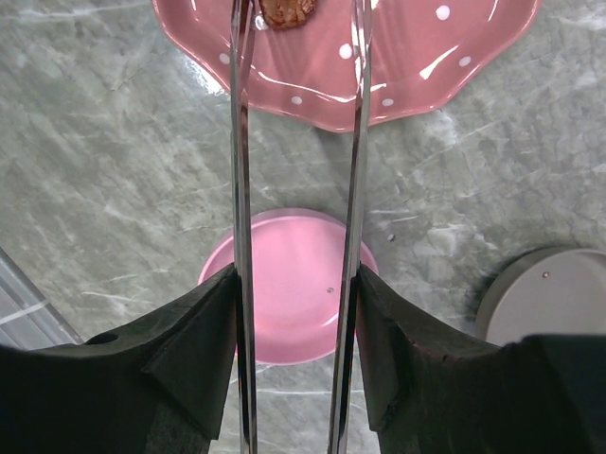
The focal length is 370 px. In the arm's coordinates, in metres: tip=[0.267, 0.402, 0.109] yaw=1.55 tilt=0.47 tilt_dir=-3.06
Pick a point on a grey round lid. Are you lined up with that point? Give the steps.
Grey round lid: at (552, 292)
Spot straight below the gripper: (307, 211)
Gap right in the picture ~ 0.163 m
Gap up in the picture ~ -0.067 m
Picture right, in the arm's axes = (cos(yaw), sin(yaw)) = (cos(1.55), sin(1.55)) = (0.021, 1.000)
Picture up, in the arm's axes = (-sin(yaw), cos(yaw)) = (-1.000, 0.021)
Move = gap right * picture right + gap up * picture up = 0.163 * (0.021, 1.000) + (-0.067) * (-1.000, 0.021) = (0.070, 0.162) m
New position = tip + move = (0.267, 0.402) + (0.070, 0.162) = (0.337, 0.564) m
Length of the move = sqrt(0.070**2 + 0.162**2) = 0.176 m
Lined up (within 0.02 m)? 0.176 >= 0.02, so no
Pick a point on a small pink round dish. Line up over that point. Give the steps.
Small pink round dish: at (297, 241)
Spot straight below the gripper: (307, 211)
Gap right in the picture ~ -0.007 m
Gap up in the picture ~ -0.026 m
Picture right, in the arm's axes = (cos(yaw), sin(yaw)) = (cos(1.55), sin(1.55)) = (0.021, 1.000)
Picture up, in the arm's axes = (-sin(yaw), cos(yaw)) = (-1.000, 0.021)
Move = gap right * picture right + gap up * picture up = -0.007 * (0.021, 1.000) + (-0.026) * (-1.000, 0.021) = (0.026, -0.008) m
New position = tip + move = (0.267, 0.402) + (0.026, -0.008) = (0.293, 0.394) m
Length of the move = sqrt(0.026**2 + (-0.008)**2) = 0.027 m
Lined up before moving (within 0.02 m)? 0.027 >= 0.02, so no
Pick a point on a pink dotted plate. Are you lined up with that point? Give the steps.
Pink dotted plate: at (432, 44)
Spot straight below the gripper: (307, 211)
Gap right in the picture ~ 0.062 m
Gap up in the picture ~ 0.085 m
Picture right, in the arm's axes = (cos(yaw), sin(yaw)) = (cos(1.55), sin(1.55)) = (0.021, 1.000)
Picture up, in the arm's axes = (-sin(yaw), cos(yaw)) = (-1.000, 0.021)
Move = gap right * picture right + gap up * picture up = 0.062 * (0.021, 1.000) + 0.085 * (-1.000, 0.021) = (-0.084, 0.064) m
New position = tip + move = (0.267, 0.402) + (-0.084, 0.064) = (0.183, 0.466) m
Length of the move = sqrt((-0.084)**2 + 0.064**2) = 0.106 m
Lined up (within 0.02 m)? 0.106 >= 0.02, so no
